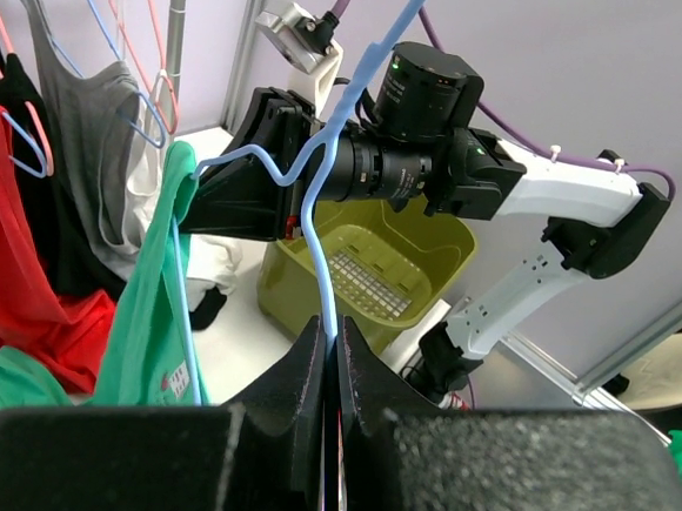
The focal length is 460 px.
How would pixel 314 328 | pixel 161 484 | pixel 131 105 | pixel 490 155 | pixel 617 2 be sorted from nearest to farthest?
pixel 161 484 → pixel 314 328 → pixel 490 155 → pixel 131 105 → pixel 617 2

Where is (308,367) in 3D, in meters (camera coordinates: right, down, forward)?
(-0.007, 0.023, 0.096)

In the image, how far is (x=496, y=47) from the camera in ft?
2.634

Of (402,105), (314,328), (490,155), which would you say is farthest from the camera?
(490,155)

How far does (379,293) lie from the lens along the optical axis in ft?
2.899

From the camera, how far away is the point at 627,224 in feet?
1.627

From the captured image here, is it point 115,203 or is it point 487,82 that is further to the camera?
point 487,82

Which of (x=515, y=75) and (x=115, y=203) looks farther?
(x=515, y=75)

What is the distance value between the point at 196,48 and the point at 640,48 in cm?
81.5

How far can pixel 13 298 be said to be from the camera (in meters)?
0.508

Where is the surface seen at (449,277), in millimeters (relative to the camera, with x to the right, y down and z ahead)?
(196, 41, 834)

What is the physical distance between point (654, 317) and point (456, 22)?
63.1 centimetres

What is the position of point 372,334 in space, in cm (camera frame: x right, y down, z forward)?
(4.3, 10.9, 63.8)

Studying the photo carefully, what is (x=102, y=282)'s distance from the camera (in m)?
0.601

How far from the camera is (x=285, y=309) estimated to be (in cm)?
71.7

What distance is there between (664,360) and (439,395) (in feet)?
3.770

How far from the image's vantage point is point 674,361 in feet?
4.655

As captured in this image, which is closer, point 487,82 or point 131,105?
point 131,105

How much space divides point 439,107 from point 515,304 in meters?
0.360

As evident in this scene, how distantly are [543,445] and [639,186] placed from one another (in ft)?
1.830

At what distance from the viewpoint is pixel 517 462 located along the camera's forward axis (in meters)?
0.031

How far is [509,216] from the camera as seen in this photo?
2.914 feet

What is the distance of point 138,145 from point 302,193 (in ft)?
1.109
